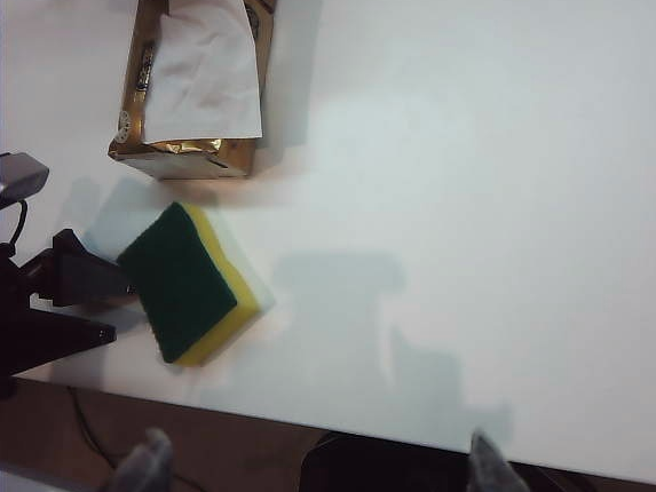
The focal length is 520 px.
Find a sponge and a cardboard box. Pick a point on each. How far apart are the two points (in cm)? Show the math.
Sponge: at (196, 296), depth ≈ 37.2 cm
Cardboard box: at (194, 158), depth ≈ 37.7 cm
Gap across the image ≈ 10.0 cm
Depth gap = 37.7 - 37.2 = 0.5 cm
Straight-line distance = sqrt(gap across the image^2 + depth gap^2) = sqrt(10.0^2 + 0.5^2) = 10.0 cm
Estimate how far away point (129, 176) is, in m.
0.466
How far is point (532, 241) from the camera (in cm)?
31.1
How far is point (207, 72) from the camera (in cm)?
37.0
